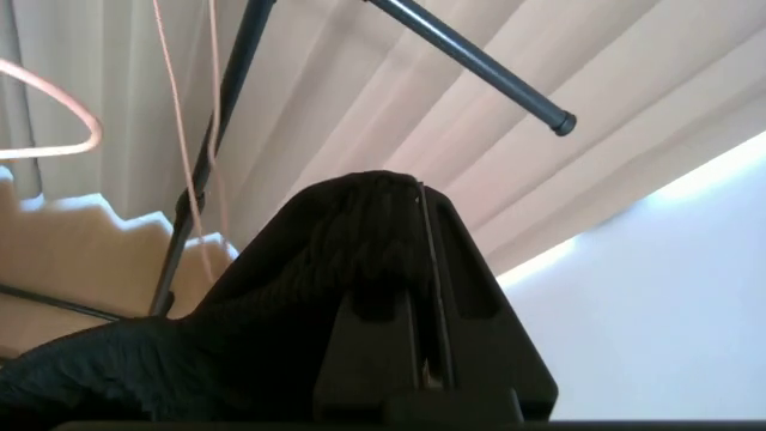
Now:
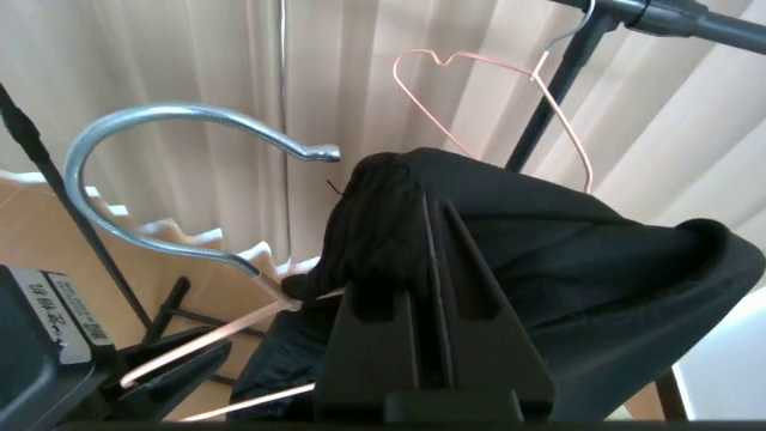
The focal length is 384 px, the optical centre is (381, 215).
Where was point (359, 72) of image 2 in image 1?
out of view
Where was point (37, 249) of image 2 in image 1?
out of view
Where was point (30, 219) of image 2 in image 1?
out of view
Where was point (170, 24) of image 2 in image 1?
out of view
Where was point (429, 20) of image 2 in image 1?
out of view
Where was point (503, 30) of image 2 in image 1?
out of view
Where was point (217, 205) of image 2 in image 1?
out of view
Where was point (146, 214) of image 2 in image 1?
out of view
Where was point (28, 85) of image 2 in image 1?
out of view
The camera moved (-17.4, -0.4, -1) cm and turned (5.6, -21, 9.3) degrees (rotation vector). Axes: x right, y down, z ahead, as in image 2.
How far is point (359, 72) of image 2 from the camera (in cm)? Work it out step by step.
Same point in image 1: out of view, so can't triangulate
Depth by eye ≈ 82.2 cm
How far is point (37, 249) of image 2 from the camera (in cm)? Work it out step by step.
Same point in image 1: out of view, so can't triangulate
Depth by eye ≈ 133.4 cm
